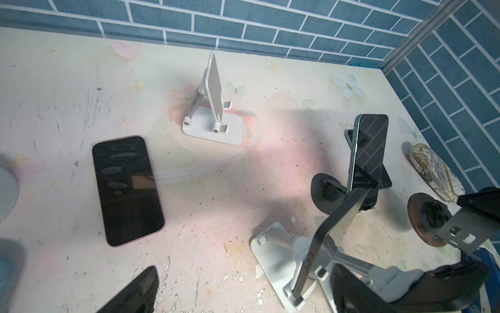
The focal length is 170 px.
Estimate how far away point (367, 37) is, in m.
0.551
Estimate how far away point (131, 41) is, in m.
0.371
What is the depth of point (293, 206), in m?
0.330
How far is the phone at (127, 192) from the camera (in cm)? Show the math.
Physical size ≈ 14.8 cm
Edges: (117, 139), (137, 239)
Size in pixels = sqrt((137 - 117)^2 + (239 - 139)^2) = 102 px
Distance from the camera = focal length * physical size / size in pixels = 170 * 14.8 / 102 = 24.7 cm
